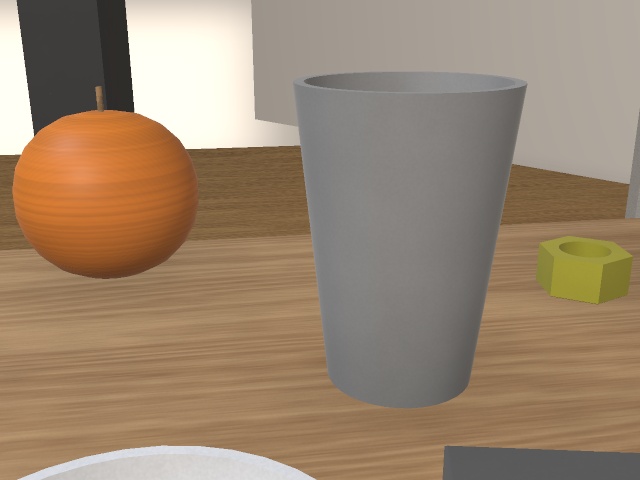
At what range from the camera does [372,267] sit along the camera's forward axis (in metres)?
0.191

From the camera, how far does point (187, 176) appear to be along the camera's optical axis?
0.297 m

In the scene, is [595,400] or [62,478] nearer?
[62,478]

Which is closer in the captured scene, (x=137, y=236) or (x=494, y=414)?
(x=494, y=414)

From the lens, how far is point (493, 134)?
18.0 centimetres

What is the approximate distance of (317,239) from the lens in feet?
0.670

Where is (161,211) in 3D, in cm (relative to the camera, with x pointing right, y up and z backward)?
(-6.4, 1.1, -28.3)

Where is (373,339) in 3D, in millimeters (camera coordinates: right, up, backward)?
(15, -28, -200)

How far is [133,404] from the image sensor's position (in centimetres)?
21.0

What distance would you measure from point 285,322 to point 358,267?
0.079m

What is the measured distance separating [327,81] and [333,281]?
2.50 inches

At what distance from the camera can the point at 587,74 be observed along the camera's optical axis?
11.326ft

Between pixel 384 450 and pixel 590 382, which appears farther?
pixel 590 382

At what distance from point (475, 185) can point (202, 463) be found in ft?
0.316

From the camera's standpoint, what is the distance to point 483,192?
18.6 cm

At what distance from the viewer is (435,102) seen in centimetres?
17.0

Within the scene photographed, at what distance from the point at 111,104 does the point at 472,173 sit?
1460 mm
